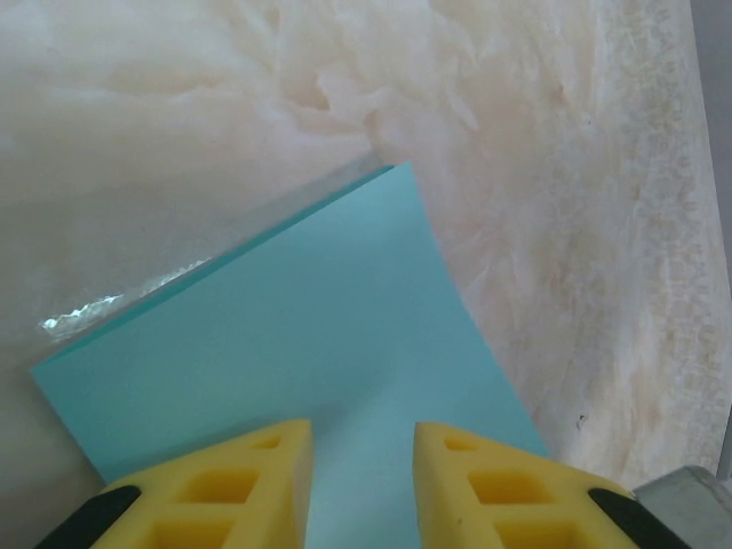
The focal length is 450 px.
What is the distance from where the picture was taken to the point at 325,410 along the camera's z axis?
0.357 feet

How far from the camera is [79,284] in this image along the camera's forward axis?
0.073 meters

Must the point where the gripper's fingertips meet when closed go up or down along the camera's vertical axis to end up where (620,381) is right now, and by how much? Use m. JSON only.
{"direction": "down", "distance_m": 0.022}

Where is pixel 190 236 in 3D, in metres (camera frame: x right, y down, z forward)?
(-0.032, -0.008, 0.087)

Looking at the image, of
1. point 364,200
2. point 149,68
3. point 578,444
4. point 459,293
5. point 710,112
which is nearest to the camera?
point 149,68

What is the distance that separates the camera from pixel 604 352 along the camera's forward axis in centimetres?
23.2

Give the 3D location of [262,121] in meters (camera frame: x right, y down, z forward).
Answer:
(-0.021, -0.034, 0.099)

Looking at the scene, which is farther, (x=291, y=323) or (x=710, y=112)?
(x=710, y=112)

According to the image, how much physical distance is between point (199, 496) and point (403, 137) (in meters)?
0.104

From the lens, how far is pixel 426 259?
0.135 meters

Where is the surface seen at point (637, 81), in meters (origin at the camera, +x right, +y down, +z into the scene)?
(0.191, -0.134, 0.304)

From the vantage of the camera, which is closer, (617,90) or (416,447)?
(416,447)

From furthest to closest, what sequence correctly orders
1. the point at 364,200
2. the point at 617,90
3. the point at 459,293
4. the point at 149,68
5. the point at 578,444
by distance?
the point at 617,90, the point at 578,444, the point at 459,293, the point at 364,200, the point at 149,68

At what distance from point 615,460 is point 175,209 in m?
0.252

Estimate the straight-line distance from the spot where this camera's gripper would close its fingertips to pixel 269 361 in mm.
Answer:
26

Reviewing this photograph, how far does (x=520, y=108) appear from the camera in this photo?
18.4 cm

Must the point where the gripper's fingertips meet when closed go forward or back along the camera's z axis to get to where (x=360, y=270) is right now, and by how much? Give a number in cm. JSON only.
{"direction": "forward", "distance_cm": 2.4}

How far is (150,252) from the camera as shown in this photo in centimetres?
8.1

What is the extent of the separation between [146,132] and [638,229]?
11.73 inches

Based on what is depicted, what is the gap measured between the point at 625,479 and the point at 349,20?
263 mm

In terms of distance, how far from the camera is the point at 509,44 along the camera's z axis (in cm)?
18.0

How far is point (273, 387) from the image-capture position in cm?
9.8

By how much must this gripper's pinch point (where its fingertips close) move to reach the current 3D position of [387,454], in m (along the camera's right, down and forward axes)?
(0.007, 0.014, 0.029)

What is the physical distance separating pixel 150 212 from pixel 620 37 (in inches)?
12.59

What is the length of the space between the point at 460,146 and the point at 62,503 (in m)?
0.140

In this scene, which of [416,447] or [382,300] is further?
[382,300]

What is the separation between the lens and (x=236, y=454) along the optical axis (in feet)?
0.241
